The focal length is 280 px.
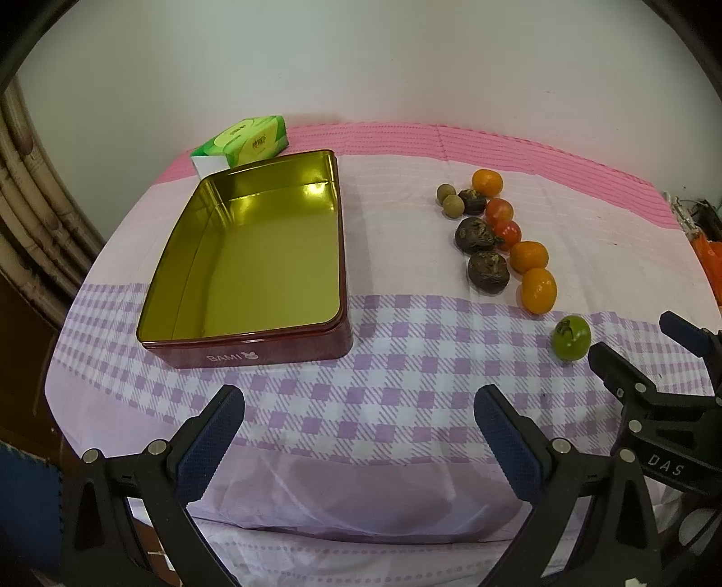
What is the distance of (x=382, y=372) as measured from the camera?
19.4 cm

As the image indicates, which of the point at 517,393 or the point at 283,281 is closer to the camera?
the point at 517,393

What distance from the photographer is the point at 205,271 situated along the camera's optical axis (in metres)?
0.257

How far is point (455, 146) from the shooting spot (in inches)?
14.76

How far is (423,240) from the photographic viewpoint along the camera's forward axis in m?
0.262

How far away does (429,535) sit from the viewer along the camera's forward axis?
0.420 ft

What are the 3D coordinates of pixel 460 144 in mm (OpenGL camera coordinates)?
(170, 268, -381)

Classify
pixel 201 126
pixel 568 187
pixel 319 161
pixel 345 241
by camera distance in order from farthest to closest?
pixel 201 126 > pixel 568 187 > pixel 319 161 > pixel 345 241

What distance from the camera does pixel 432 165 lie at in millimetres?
342

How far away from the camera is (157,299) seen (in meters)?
0.204

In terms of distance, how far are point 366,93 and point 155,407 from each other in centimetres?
55.4

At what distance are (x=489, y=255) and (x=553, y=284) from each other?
0.063 metres

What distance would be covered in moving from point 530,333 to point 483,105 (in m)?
0.441

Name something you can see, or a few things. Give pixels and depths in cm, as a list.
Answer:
- open red tin (253, 352): 18.2 cm
- green tissue pack (244, 140): 31.8 cm

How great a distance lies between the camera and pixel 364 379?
0.193 m

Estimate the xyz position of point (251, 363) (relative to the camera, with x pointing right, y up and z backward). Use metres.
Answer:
(-0.081, -0.044, -0.197)

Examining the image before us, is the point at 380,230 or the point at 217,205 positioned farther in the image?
the point at 217,205

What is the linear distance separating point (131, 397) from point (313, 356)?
18.6 centimetres
